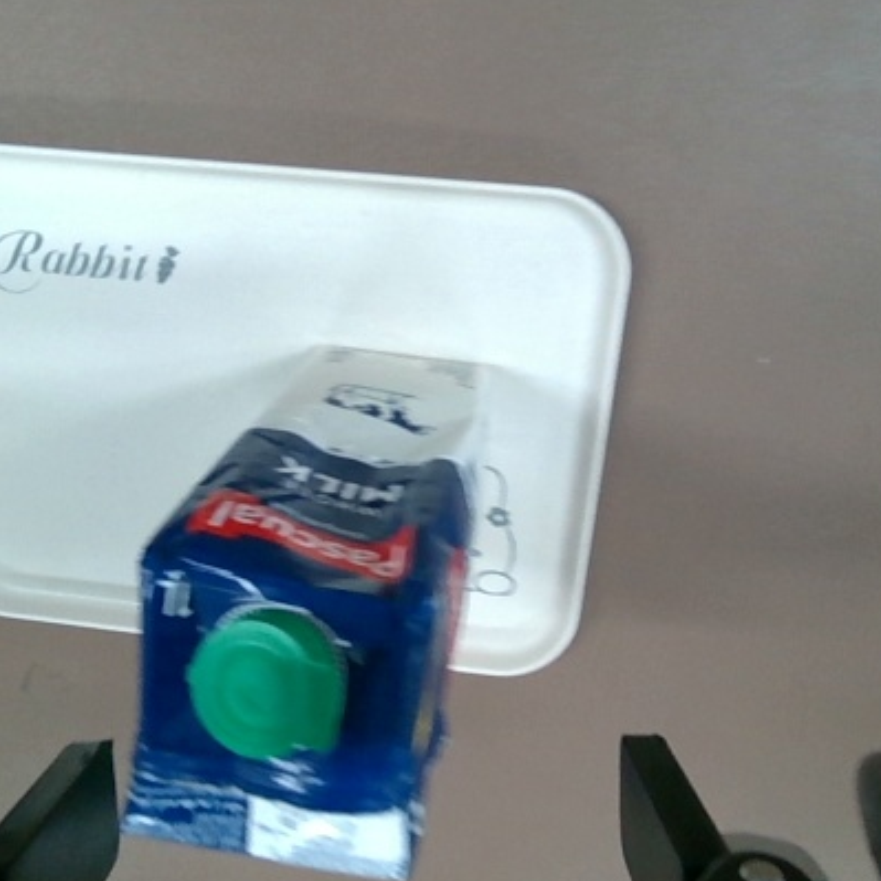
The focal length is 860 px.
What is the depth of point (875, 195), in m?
0.335
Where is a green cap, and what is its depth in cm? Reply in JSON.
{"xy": [270, 670], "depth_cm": 18.0}
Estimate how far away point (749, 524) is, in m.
0.380
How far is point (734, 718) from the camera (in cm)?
40.9
